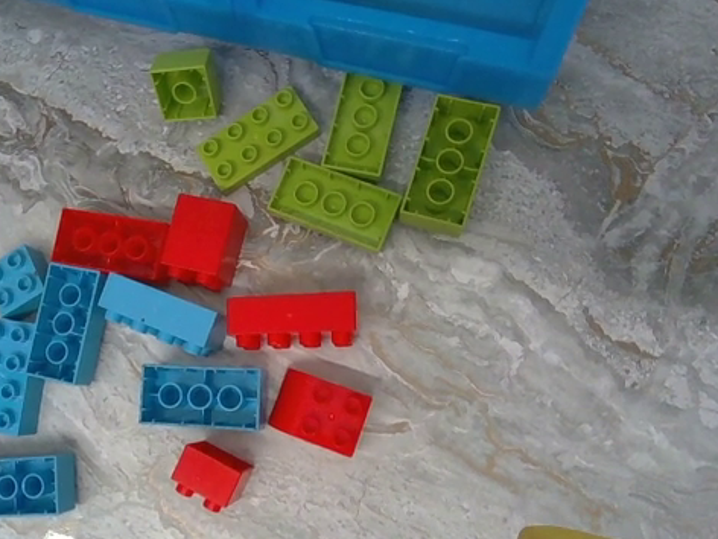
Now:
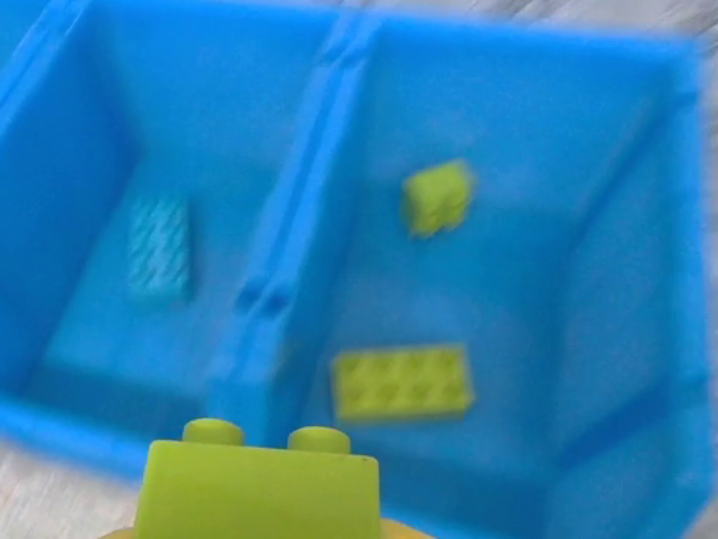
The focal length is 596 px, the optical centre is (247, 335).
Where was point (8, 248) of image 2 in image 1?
out of view
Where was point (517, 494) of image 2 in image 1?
[500, 31]
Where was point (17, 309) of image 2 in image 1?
out of view
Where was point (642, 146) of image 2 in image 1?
out of view
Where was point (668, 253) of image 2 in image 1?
out of view
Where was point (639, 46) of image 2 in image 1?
out of view
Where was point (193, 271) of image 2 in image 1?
out of view
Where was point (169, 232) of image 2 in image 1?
out of view
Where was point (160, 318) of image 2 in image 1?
out of view
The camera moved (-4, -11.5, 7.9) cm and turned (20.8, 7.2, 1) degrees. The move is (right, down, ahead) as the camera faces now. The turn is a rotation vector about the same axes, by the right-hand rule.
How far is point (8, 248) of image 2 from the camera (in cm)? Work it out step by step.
Same point in image 1: out of view, so can't triangulate
Depth ≈ 29.5 cm
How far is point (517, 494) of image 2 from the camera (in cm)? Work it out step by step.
Same point in image 1: (500, 31)
Lens distortion: small
Without the rotation = (500, 31) rotated by (-20.8, -7.2, -1) degrees = (392, 274)
Shift in y = 274 - 494 = -220 px
Pixels from centre = 274 - 335 = -61 px
Depth = (focal length · move down - pixels from centre · move ahead) / shift = (596 · (-11.5) - (-61) · 7.9) / (-220) = (-6854 - (-481.9)) / (-220) = -6372.1 / (-220) = 29.0 cm
